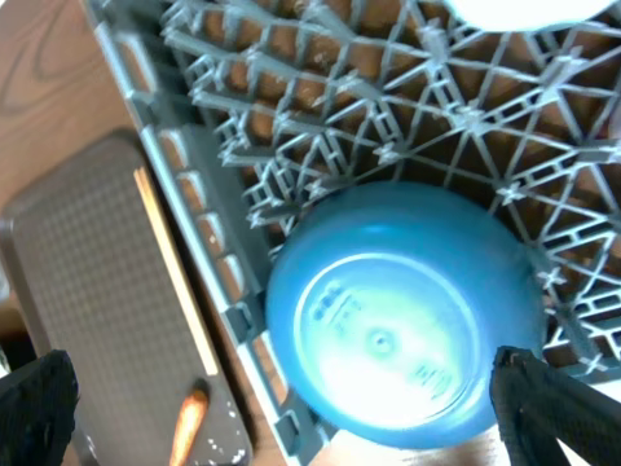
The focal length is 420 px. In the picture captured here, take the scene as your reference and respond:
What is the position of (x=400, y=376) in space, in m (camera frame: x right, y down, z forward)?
(0.058, 0.094, 0.282)

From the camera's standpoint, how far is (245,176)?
1.314 feet

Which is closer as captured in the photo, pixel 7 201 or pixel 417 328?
pixel 417 328

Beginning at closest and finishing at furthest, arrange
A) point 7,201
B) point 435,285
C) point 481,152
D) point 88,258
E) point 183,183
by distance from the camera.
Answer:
point 435,285
point 481,152
point 183,183
point 88,258
point 7,201

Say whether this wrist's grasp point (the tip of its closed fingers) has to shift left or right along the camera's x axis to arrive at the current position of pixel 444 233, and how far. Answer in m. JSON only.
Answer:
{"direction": "right", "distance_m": 0.089}

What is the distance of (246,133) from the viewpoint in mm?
390

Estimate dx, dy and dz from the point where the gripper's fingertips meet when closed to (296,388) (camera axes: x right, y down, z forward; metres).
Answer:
(-0.002, 0.084, 0.225)

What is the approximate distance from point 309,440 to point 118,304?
0.980 feet

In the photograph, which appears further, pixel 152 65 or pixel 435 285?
pixel 152 65

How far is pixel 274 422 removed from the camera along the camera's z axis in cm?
32.7

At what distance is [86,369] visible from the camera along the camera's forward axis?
54.3 cm

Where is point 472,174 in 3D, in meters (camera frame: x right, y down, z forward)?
(0.123, -0.045, 0.330)

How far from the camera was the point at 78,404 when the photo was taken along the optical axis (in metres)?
0.561

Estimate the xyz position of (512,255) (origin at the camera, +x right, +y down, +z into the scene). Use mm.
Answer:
(126, 14, 273)

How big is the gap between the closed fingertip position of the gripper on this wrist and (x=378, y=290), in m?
0.185

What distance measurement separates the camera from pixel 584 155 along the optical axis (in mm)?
291

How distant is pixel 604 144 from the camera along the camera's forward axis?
10.46 inches

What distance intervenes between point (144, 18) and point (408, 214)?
1.014 ft

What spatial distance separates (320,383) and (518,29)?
25.9 cm

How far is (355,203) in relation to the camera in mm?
290

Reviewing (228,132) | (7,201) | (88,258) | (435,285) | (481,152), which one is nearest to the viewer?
(435,285)

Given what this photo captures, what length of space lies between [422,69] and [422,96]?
0.065 feet

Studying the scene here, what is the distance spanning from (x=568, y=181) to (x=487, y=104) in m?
0.079

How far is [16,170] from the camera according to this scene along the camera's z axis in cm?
53.5

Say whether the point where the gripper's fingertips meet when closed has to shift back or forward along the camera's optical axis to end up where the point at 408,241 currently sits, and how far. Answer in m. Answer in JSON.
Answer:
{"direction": "forward", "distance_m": 0.168}

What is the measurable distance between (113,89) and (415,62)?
0.328 meters

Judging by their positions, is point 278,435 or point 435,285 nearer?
point 435,285
